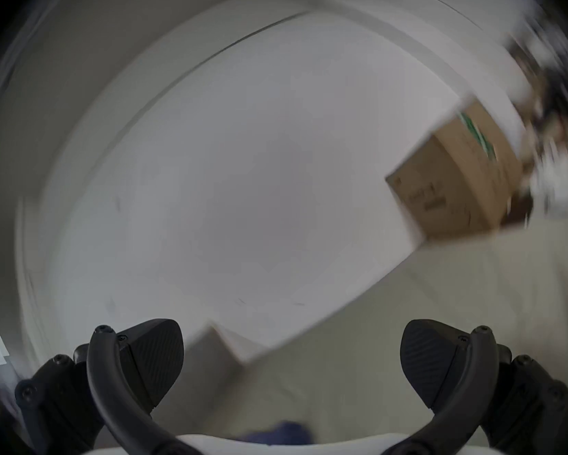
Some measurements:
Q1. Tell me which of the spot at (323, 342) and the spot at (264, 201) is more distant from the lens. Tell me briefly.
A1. The spot at (264, 201), by depth.

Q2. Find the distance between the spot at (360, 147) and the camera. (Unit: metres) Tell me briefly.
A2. Approximately 1.21 m.

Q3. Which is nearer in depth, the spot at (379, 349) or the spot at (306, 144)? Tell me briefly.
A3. Going with the spot at (379, 349).

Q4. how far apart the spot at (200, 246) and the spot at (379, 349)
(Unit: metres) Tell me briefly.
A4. About 1.19 m, straight-line.

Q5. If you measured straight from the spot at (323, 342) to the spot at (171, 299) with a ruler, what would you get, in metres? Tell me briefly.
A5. About 1.13 m apart.

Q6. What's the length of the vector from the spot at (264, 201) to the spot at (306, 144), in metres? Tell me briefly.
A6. Around 0.48 m.

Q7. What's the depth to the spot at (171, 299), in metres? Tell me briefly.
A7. Around 1.25 m.

